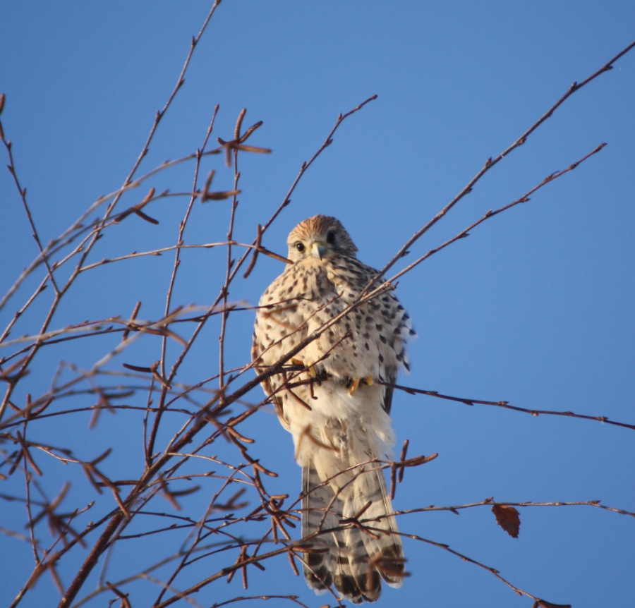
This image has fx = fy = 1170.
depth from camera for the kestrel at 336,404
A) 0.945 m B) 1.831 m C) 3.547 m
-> A
